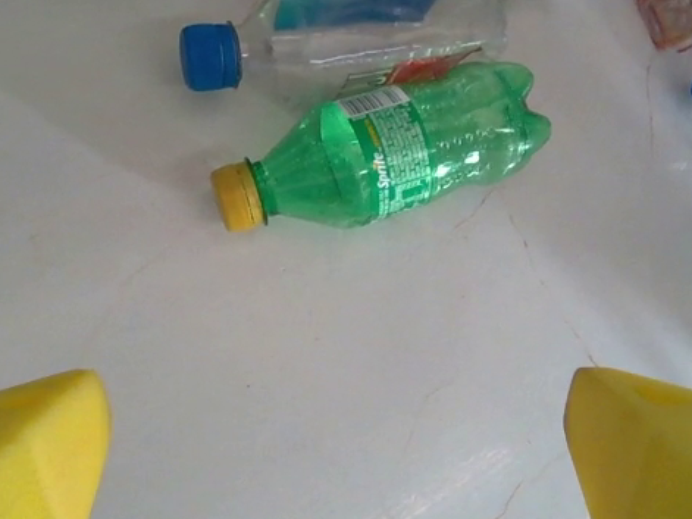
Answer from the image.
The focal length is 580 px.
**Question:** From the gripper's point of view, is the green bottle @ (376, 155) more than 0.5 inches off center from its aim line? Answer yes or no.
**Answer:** Yes

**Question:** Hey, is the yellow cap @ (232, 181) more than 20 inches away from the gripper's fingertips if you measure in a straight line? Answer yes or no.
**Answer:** No

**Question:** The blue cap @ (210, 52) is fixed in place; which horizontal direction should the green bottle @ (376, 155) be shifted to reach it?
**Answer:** Left

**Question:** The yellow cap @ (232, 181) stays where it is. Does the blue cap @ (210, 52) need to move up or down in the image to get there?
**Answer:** Down

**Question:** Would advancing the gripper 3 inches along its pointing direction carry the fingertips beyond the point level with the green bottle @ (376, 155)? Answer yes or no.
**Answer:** No

